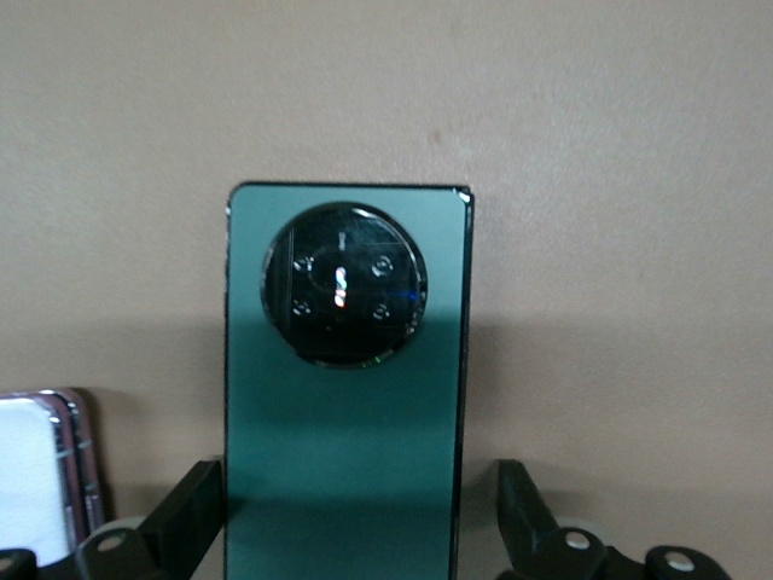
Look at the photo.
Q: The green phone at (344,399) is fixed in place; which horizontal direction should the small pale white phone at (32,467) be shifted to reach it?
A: right
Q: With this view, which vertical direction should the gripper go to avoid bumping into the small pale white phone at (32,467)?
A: down
